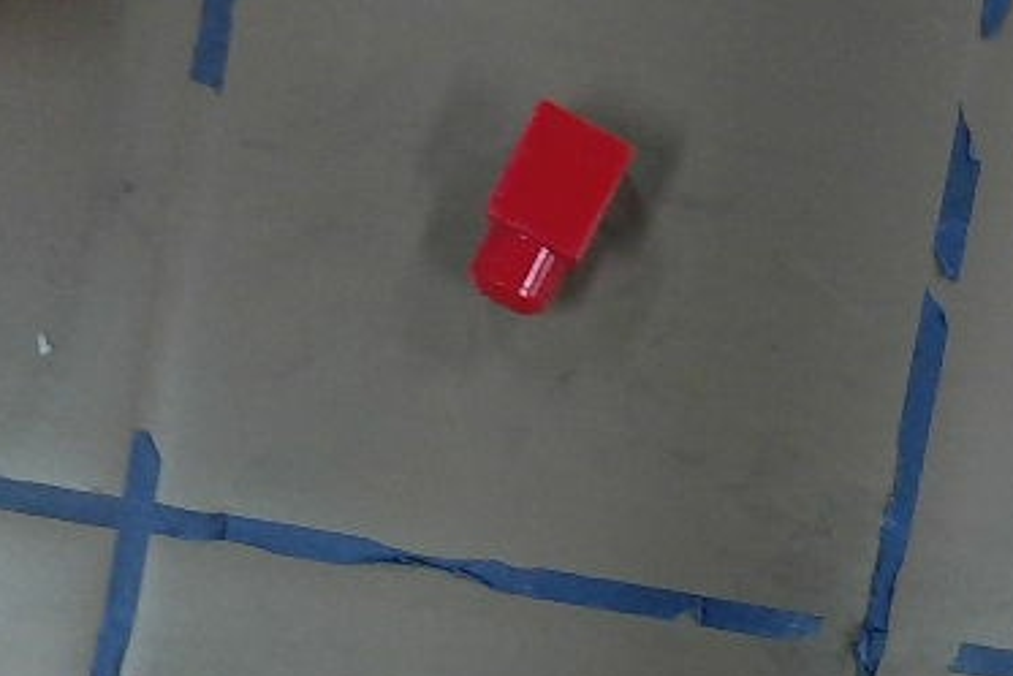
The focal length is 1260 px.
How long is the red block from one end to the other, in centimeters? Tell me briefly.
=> Around 5.8 cm, longest side.
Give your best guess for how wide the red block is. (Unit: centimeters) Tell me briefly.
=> The red block: about 3.1 cm.
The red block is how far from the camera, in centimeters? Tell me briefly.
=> Looks like 36.4 cm.
